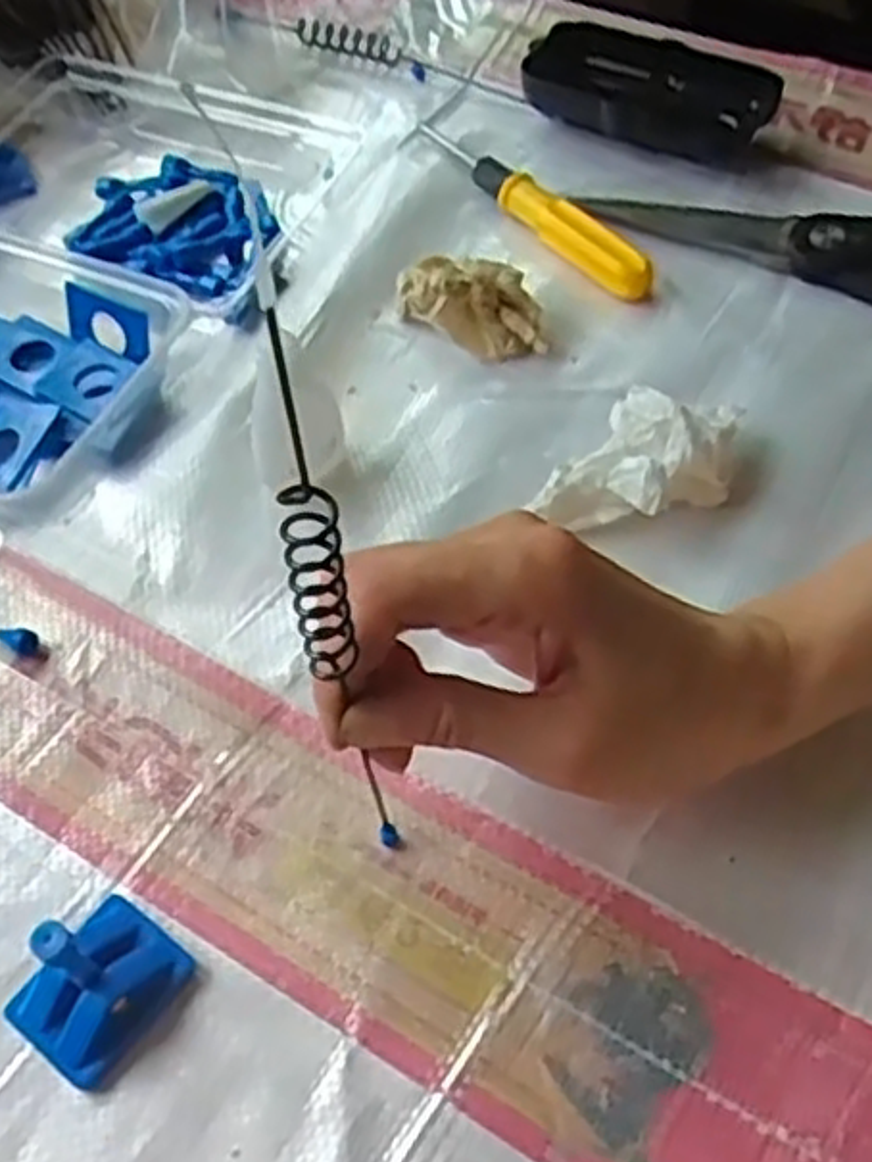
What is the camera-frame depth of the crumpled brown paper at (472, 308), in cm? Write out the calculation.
Opposite edges: (402, 272), (548, 349)
Real size parallel to the image plane ≈ 6.4 cm
Size in the image = √((548 - 402)² + (349 - 272)²) = 165 px
Focal length ≈ 1170 px
Distance = focal length · real size / size in the image = 1170 · 6.4 / 165 = 45.4 cm
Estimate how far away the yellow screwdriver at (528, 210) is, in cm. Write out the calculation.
Opposite edges: (417, 127), (652, 291)
Real size parallel to the image plane ≈ 11.9 cm
Size in the image = √((652 - 417)² + (291 - 127)²) = 287 px
Distance = focal length · real size / size in the image = 1170 · 11.9 / 287 = 48.5 cm
